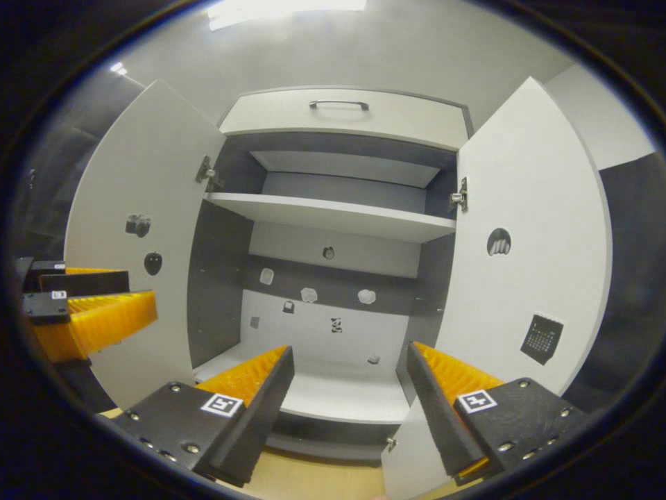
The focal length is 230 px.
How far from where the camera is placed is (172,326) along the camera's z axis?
12.92 inches

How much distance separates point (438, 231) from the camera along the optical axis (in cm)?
39.9

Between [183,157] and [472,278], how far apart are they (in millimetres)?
513

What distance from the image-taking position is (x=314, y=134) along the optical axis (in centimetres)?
37.5

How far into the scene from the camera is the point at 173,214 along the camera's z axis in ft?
1.037

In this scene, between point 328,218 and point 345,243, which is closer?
point 328,218

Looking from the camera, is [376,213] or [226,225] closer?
[376,213]

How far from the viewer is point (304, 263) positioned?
0.671 m

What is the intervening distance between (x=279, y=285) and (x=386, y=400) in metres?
0.492

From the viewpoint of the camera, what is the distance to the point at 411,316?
586 millimetres

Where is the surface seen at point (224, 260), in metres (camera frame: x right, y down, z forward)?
(-0.292, 0.029, 0.547)

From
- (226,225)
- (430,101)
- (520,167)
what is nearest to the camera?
(520,167)

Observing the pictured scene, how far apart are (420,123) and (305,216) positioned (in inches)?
13.11

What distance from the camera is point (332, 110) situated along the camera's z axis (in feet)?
1.182

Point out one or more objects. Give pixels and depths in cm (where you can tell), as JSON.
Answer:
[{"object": "cabinet", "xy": [333, 215]}, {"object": "drawer", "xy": [340, 114], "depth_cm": 35.6}]

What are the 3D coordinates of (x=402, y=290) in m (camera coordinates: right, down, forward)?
(0.203, 0.135, 0.619)

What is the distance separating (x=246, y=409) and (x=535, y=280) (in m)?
0.231

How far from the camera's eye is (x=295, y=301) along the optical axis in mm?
664
